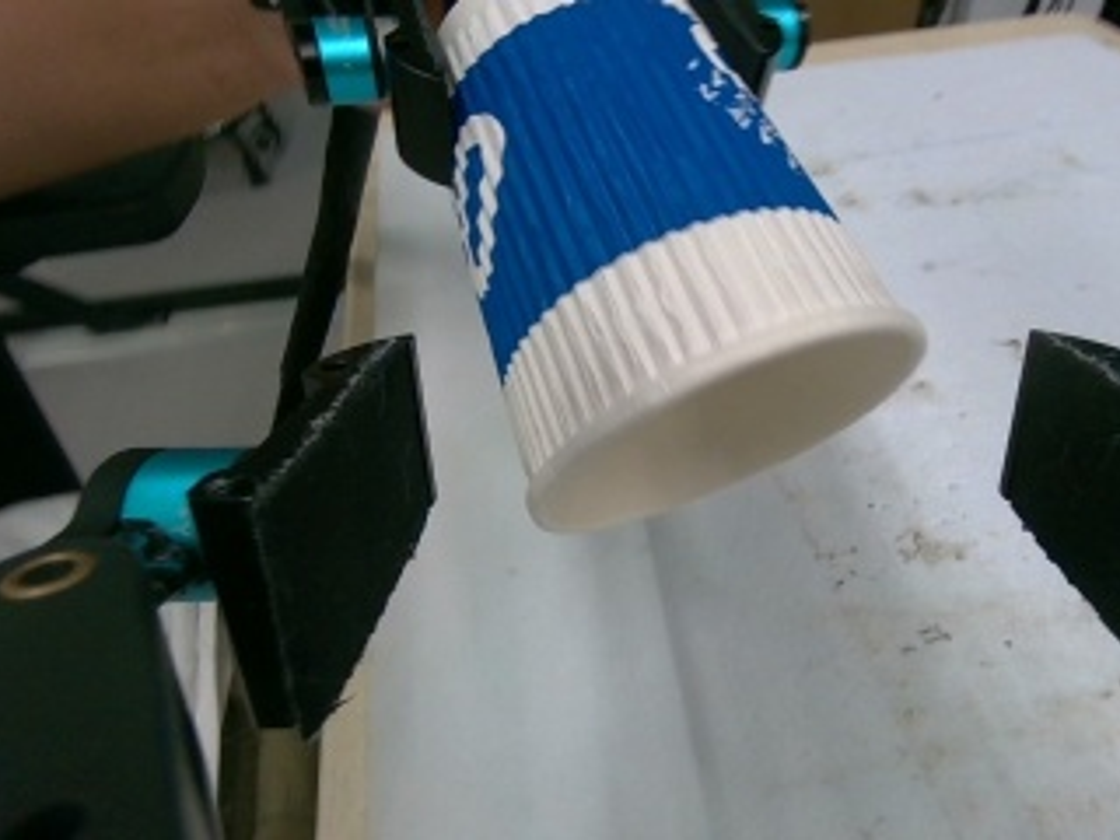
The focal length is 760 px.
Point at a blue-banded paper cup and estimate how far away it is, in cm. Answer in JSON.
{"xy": [701, 334], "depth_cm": 10.6}
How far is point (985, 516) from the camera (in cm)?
25.2
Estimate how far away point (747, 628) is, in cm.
22.6
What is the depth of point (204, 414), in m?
1.255
